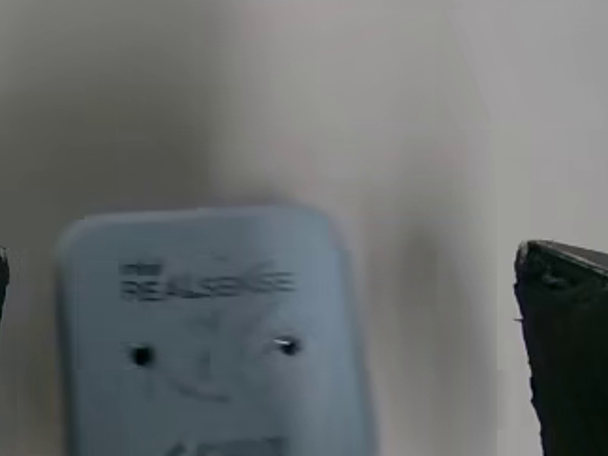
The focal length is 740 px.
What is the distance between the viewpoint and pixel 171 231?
102mm

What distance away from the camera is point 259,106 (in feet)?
0.48

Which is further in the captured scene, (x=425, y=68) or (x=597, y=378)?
(x=425, y=68)

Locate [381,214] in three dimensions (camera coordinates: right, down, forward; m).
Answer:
(0.014, -0.003, 0.142)

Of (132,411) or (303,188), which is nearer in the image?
(132,411)

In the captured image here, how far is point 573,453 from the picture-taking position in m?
0.09

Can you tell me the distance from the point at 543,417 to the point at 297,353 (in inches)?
1.21

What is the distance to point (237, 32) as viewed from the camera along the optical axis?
152 mm

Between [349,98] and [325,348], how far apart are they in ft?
0.22

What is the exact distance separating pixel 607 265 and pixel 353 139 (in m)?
0.07

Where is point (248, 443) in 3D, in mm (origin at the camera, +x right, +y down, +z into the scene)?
(-7, 27, 93)

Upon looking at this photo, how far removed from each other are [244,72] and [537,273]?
75mm

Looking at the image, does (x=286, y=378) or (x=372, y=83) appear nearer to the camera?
(x=286, y=378)

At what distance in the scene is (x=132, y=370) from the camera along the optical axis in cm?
9.2

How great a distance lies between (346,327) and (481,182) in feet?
0.20

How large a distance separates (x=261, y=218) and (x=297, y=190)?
0.03 metres

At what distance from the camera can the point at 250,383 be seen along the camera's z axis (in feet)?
0.32

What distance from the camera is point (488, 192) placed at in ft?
0.50

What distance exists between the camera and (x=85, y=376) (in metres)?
0.09

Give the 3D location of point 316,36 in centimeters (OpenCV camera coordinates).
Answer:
(0.2, -4.0, 15.8)

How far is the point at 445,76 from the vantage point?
16.3 centimetres
